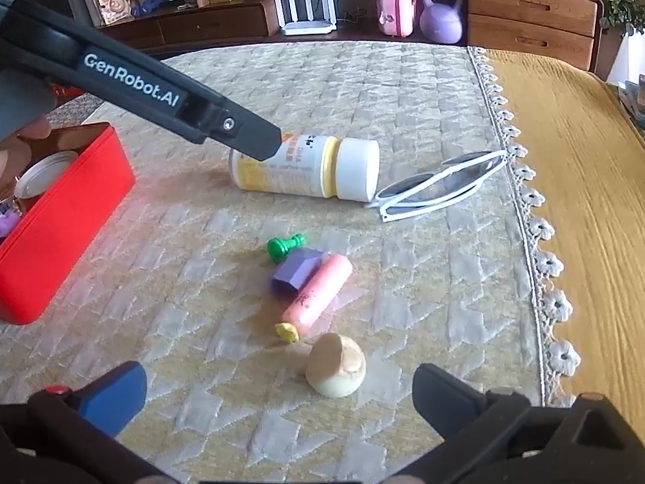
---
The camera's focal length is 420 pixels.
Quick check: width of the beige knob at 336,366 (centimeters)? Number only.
2.9
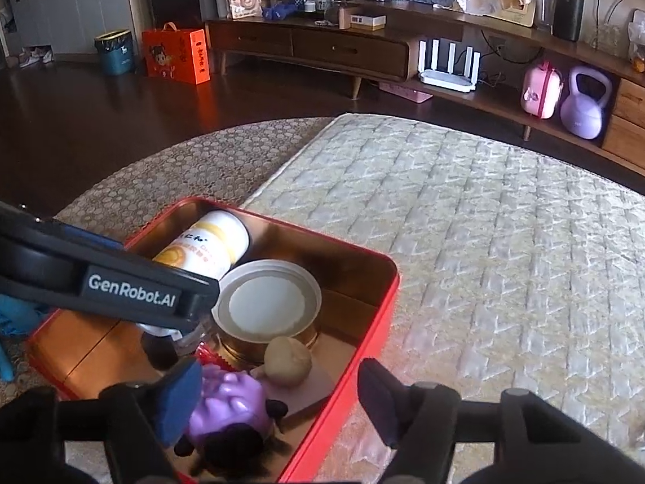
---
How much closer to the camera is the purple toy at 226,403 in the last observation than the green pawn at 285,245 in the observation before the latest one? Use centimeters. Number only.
5.7
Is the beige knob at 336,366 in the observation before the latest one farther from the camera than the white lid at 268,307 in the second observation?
No.
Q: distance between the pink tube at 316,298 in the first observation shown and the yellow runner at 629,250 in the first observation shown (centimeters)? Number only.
23.5
